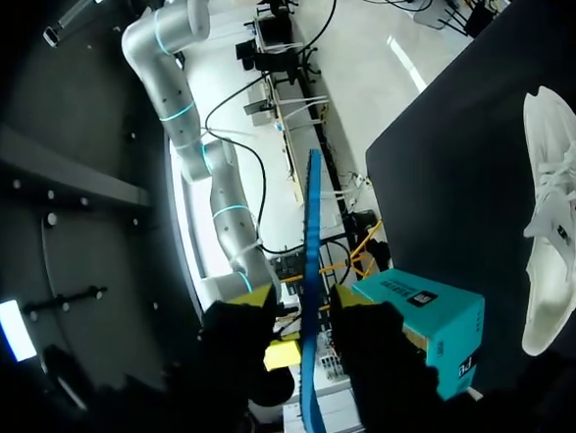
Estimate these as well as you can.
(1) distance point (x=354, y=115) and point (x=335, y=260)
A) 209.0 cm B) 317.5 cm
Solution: A
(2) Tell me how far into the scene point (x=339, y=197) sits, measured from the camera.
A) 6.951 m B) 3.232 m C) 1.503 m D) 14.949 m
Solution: B
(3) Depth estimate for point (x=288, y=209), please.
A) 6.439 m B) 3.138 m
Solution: B
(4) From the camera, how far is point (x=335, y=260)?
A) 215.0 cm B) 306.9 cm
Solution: B
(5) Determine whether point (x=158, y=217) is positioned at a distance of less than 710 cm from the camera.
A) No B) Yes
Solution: B
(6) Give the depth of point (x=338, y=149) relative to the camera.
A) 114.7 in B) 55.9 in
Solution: A
